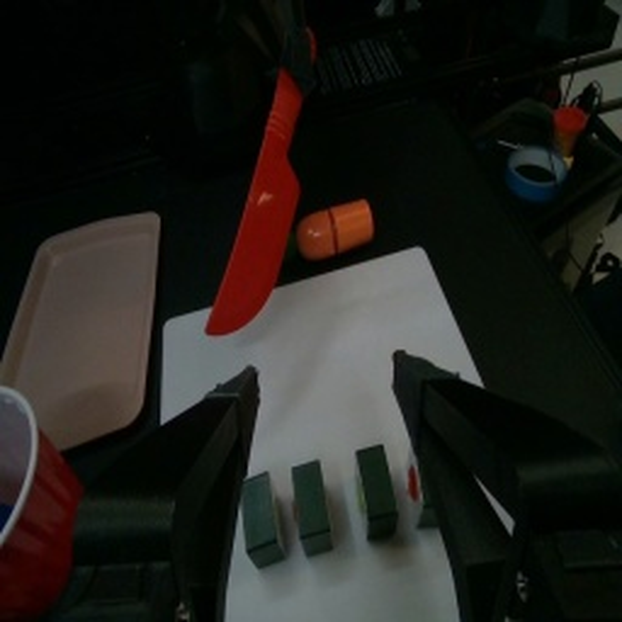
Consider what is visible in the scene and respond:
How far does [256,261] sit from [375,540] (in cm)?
17.5

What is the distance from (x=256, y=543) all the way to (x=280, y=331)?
6.00 inches

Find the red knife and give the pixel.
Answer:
(253, 219)

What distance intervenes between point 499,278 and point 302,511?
0.253 metres

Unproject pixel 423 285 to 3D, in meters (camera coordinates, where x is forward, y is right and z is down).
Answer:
(0.362, 0.107, -0.020)

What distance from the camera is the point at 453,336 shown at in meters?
0.331

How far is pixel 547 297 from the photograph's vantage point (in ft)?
1.125

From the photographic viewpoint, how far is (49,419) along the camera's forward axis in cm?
32.8

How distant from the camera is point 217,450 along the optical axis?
95 millimetres

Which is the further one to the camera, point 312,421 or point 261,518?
point 312,421

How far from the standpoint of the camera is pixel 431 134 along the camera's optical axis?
0.487 m

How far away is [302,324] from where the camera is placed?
0.352m

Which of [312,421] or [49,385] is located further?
[49,385]

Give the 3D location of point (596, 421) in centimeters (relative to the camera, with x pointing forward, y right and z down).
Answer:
(28.2, 21.6, 6.2)

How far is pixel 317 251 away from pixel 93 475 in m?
0.244

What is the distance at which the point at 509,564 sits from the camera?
0.259ft

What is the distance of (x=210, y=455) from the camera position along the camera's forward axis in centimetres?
9.0

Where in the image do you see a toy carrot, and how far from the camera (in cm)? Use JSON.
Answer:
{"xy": [338, 229], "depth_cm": 37.0}

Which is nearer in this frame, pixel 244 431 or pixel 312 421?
pixel 244 431

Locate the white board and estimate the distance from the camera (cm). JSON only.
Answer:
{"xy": [338, 353], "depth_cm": 33.3}
